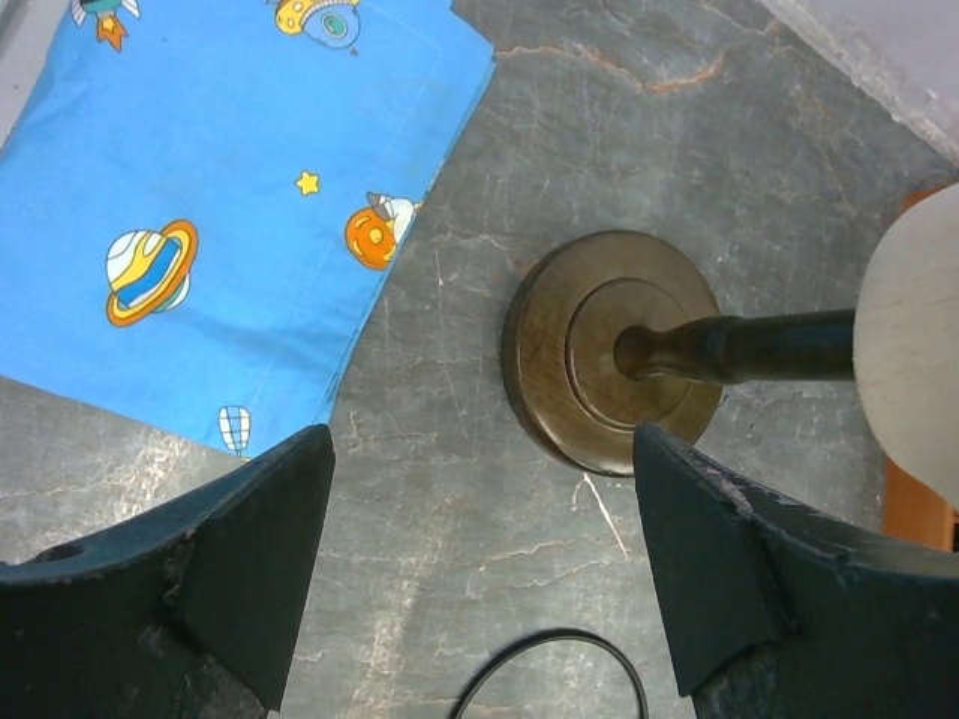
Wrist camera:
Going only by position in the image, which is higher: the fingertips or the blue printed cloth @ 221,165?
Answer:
the blue printed cloth @ 221,165
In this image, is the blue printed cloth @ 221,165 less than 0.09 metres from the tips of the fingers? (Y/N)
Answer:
N
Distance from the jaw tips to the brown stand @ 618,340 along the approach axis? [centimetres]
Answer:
15.0
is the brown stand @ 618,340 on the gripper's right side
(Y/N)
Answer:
Y
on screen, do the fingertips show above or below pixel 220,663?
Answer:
above
